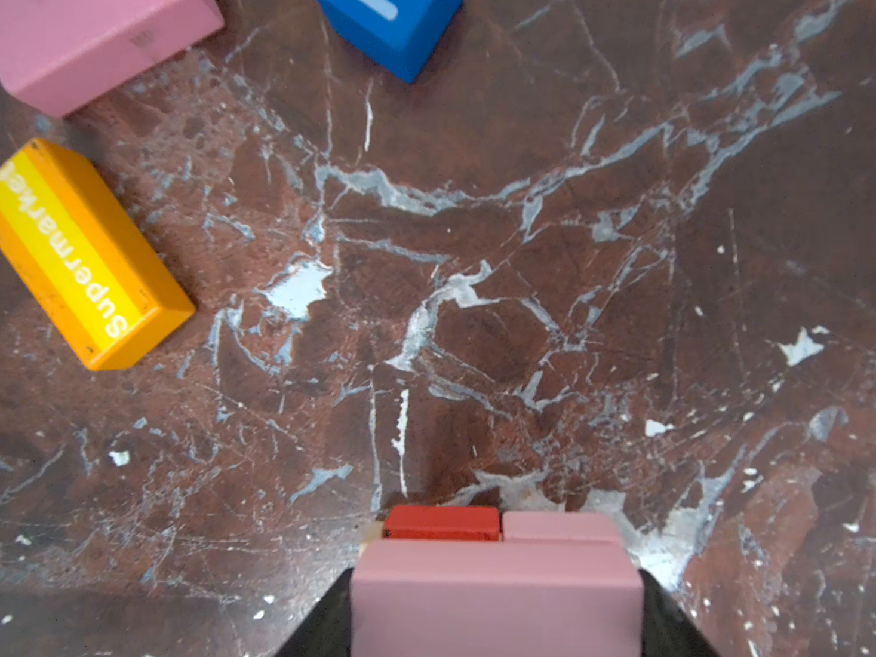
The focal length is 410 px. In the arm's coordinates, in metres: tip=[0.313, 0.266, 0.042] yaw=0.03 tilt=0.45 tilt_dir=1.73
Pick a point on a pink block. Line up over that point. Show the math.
Pink block: at (68, 46)
Where the gripper would land: (486, 587)
Offset right in the image ≈ -0.118 m
Offset up in the image ≈ 0.131 m
Image right, in the arm's axes = (cos(yaw), sin(yaw)) = (cos(0.03), sin(0.03)) = (1.000, 0.030)
Image up, in the arm's axes = (-sin(yaw), cos(yaw)) = (-0.030, 1.000)
Move = offset right * image right + offset up * image up = -0.118 * (1.000, 0.030) + 0.131 * (-0.030, 1.000) = (-0.122, 0.127) m
Target = tip + move = (0.313, 0.266) + (-0.122, 0.127) = (0.191, 0.393) m
Distance to move = sqrt((-0.122)^2 + 0.127^2) = 0.176 m
Lined up before moving (within 0.02 m)? 0.176 >= 0.02, so no
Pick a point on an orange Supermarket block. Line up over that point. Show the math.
Orange Supermarket block: at (88, 266)
Where the gripper would land: (486, 587)
Offset right in the image ≈ -0.115 m
Offset up in the image ≈ 0.073 m
Image right, in the arm's axes = (cos(yaw), sin(yaw)) = (cos(0.03), sin(0.03)) = (1.000, 0.030)
Image up, in the arm's axes = (-sin(yaw), cos(yaw)) = (-0.030, 1.000)
Move = offset right * image right + offset up * image up = -0.115 * (1.000, 0.030) + 0.073 * (-0.030, 1.000) = (-0.117, 0.070) m
Target = tip + move = (0.313, 0.266) + (-0.117, 0.070) = (0.196, 0.336) m
Distance to move = sqrt((-0.117)^2 + 0.070^2) = 0.136 m
Lined up before moving (within 0.02 m)? 0.136 >= 0.02, so no
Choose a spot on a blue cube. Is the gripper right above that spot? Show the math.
Blue cube: at (395, 27)
Where the gripper would land: (486, 587)
Offset right in the image ≈ -0.026 m
Offset up in the image ≈ 0.134 m
Image right, in the arm's axes = (cos(yaw), sin(yaw)) = (cos(0.03), sin(0.03)) = (1.000, 0.030)
Image up, in the arm's axes = (-sin(yaw), cos(yaw)) = (-0.030, 1.000)
Move = offset right * image right + offset up * image up = -0.026 * (1.000, 0.030) + 0.134 * (-0.030, 1.000) = (-0.030, 0.133) m
Target = tip + move = (0.313, 0.266) + (-0.030, 0.133) = (0.283, 0.399) m
Distance to move = sqrt((-0.030)^2 + 0.133^2) = 0.136 m
Lined up (within 0.02 m)? 0.136 >= 0.02, so no
